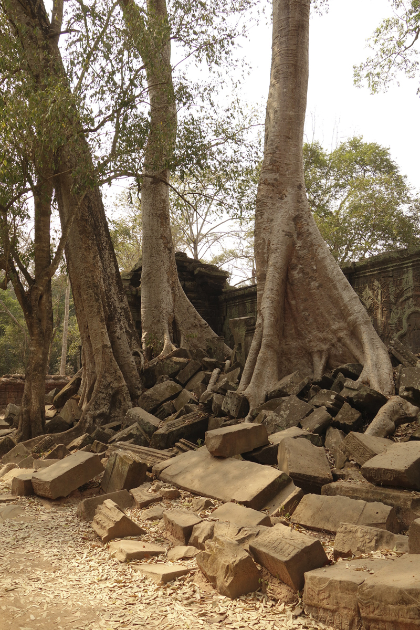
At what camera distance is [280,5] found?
668 centimetres

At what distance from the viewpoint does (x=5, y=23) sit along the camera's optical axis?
19.0ft

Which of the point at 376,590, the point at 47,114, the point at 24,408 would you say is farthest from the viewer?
the point at 24,408

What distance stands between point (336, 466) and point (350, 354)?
2.13 metres

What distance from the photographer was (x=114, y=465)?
378 cm

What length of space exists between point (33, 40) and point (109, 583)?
22.2 feet

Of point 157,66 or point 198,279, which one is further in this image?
point 198,279

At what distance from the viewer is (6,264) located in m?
5.65

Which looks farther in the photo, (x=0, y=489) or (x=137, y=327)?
(x=137, y=327)

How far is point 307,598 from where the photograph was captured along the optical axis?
1.89 m

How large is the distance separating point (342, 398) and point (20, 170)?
15.3 feet

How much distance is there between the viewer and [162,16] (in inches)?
333

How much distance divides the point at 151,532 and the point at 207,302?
318 inches

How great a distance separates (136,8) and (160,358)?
16.0 ft

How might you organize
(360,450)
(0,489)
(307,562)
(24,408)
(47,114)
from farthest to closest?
(24,408) > (47,114) > (0,489) > (360,450) > (307,562)

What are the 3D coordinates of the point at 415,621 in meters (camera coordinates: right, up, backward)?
(0.69, -1.02, -1.52)

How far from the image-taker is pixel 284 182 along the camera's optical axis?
6.28m

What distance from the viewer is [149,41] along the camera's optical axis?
19.9 ft

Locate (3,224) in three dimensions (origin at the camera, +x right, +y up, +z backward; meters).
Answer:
(-2.51, 1.09, -5.53)

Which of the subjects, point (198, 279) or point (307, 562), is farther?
point (198, 279)

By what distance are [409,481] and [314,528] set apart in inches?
24.0

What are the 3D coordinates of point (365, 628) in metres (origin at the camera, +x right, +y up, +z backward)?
(0.57, -1.16, -1.68)

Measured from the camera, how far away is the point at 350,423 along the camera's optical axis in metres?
3.88
